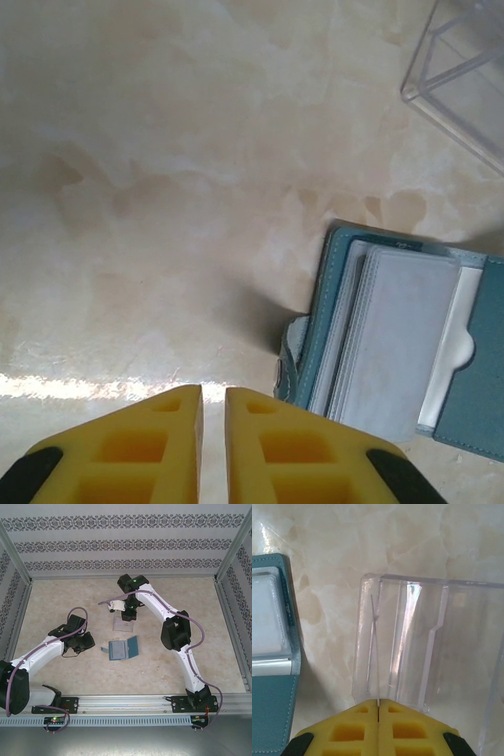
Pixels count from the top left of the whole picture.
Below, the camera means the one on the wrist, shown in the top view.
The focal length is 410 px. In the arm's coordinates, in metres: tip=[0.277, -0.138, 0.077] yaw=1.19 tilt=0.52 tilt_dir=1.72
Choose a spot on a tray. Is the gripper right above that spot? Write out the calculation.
Tray: at (486, 74)
Going straight down, the gripper lands at: (135, 316)
Offset right in the picture ≈ 0.174 m
Offset up in the picture ≈ 0.100 m
Picture right, in the arm's axes = (cos(yaw), sin(yaw)) = (cos(1.19), sin(1.19)) = (0.372, 0.928)
Picture up, in the arm's axes = (-sin(yaw), cos(yaw)) = (-0.928, 0.372)
Move = offset right × picture right + offset up × picture up = 0.174 × (0.372, 0.928) + 0.100 × (-0.928, 0.372) = (-0.028, 0.199) m
Target = tip + move = (0.277, -0.138) + (-0.028, 0.199) = (0.249, 0.061) m
Length of the move = √((-0.028)² + 0.199²) = 0.201 m
Lined up (within 0.02 m)? 0.201 ≥ 0.02, so no
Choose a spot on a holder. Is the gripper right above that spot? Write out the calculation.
Holder: at (502, 368)
Going straight down, the gripper lands at: (135, 316)
Offset right in the picture ≈ 0.182 m
Offset up in the picture ≈ -0.045 m
Picture right, in the arm's axes = (cos(yaw), sin(yaw)) = (cos(1.19), sin(1.19)) = (0.372, 0.928)
Picture up, in the arm's axes = (-sin(yaw), cos(yaw)) = (-0.928, 0.372)
Move = offset right × picture right + offset up × picture up = 0.182 × (0.372, 0.928) + (-0.045) × (-0.928, 0.372) = (0.109, 0.152) m
Target = tip + move = (0.277, -0.138) + (0.109, 0.152) = (0.386, 0.014) m
Length of the move = √(0.109² + 0.152²) = 0.187 m
Lined up (within 0.02 m)? 0.187 ≥ 0.02, so no
